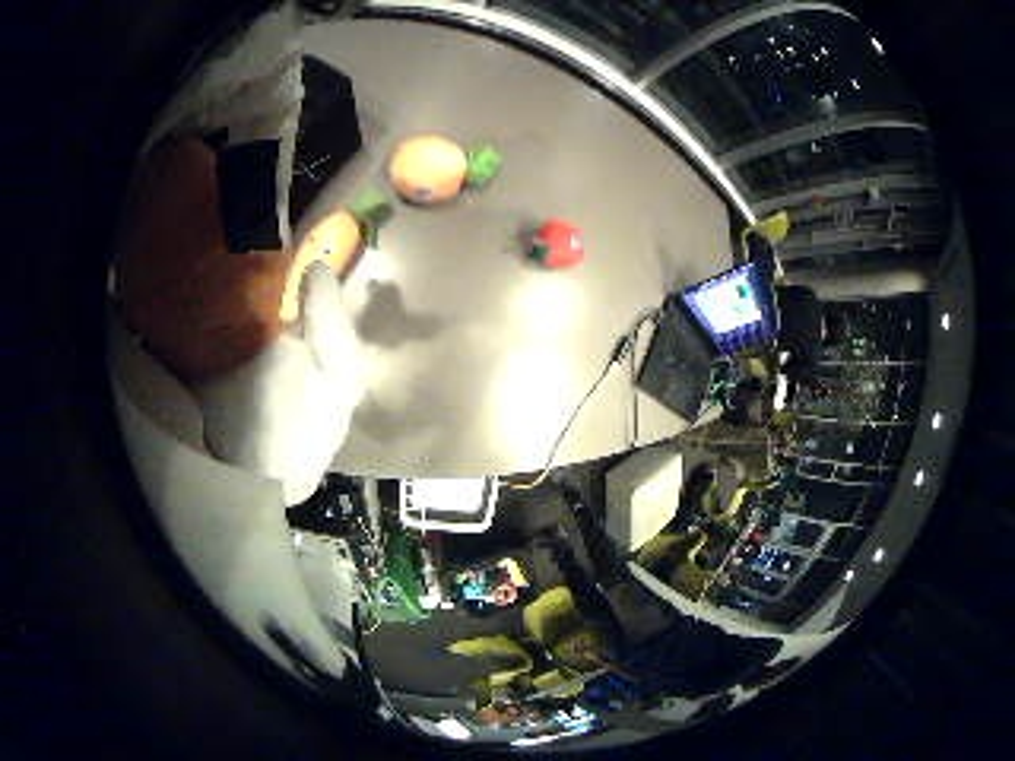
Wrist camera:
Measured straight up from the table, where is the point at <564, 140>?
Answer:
roughly 0.000m
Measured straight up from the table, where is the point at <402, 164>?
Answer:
roughly 0.067m
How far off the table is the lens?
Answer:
roughly 0.358m
